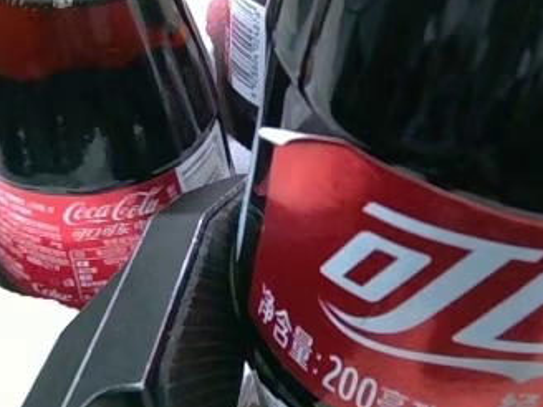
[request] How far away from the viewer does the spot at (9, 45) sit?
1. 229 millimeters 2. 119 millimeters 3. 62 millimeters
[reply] 2
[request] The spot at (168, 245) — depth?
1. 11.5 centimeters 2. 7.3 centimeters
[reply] 2
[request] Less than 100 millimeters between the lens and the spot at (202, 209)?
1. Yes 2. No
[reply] 1
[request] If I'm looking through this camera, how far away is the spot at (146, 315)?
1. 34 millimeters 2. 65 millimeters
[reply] 2
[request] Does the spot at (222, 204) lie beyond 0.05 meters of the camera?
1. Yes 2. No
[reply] 1
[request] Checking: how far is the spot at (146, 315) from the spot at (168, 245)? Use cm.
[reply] 1.0 centimeters
